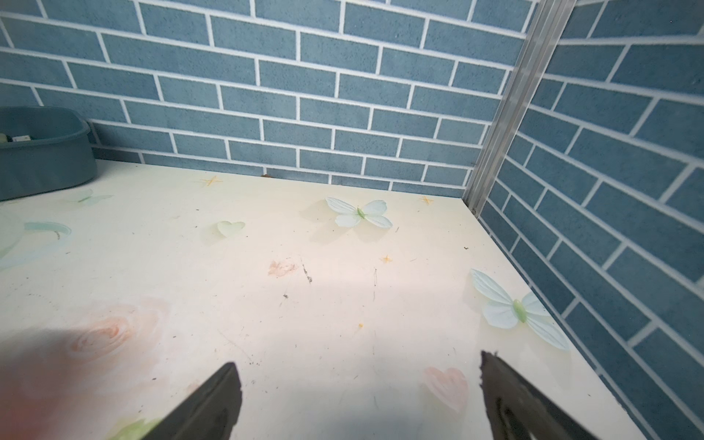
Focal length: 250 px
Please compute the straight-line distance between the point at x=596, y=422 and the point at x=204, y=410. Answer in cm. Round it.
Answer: 29
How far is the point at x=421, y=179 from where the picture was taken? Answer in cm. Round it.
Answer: 50
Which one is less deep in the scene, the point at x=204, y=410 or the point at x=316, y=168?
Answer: point at x=204, y=410
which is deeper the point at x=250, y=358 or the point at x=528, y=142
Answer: point at x=528, y=142
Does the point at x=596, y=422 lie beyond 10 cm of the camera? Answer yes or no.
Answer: Yes
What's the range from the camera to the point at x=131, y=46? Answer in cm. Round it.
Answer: 37
